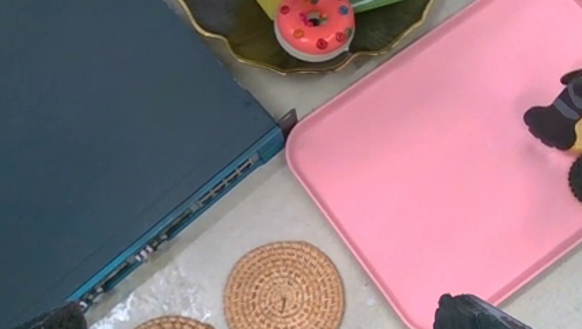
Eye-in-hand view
> How far from the spot at (541, 52) is the spot at (65, 92)?
A. 21.9cm B. 6.0cm C. 11.5cm D. 41.7cm
D.
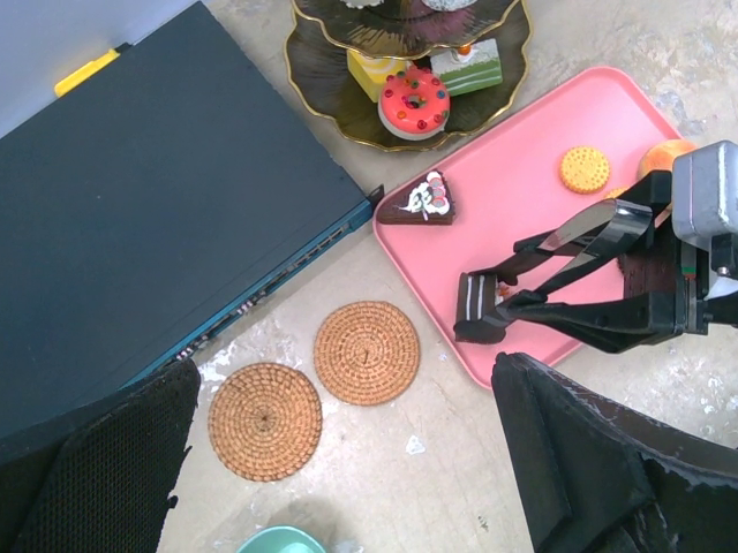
> How far from the spot at (480, 505) is the spot at (452, 225)?
A. 56.2cm B. 25.9cm
B.
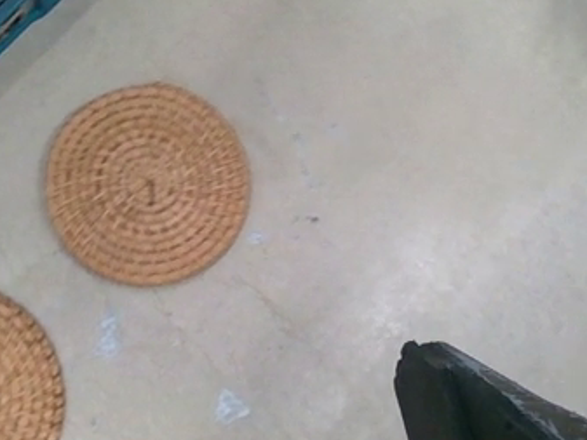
> How far from the spot at (359, 345) is the spot at (110, 44)?
A. 10.3cm B. 5.4cm C. 19.6cm
C.
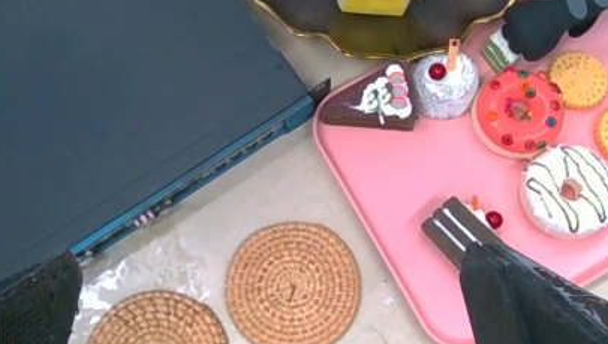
> How far from the spot at (364, 222) is the spot at (190, 284)?
A. 1.9cm B. 3.7cm C. 7.1cm D. 13.8cm
D.
